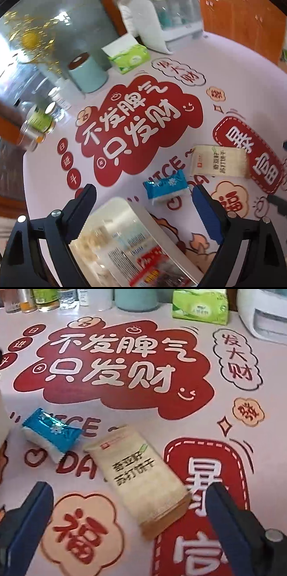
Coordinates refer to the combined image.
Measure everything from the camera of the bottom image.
how wide the beige cracker packet located at (138, 484) is? In cm, please. A rough figure will do. Answer: 6cm
Depth estimate for the green tissue box located at (199, 296), please. In cm, please. A rough figure will do. Answer: 49cm
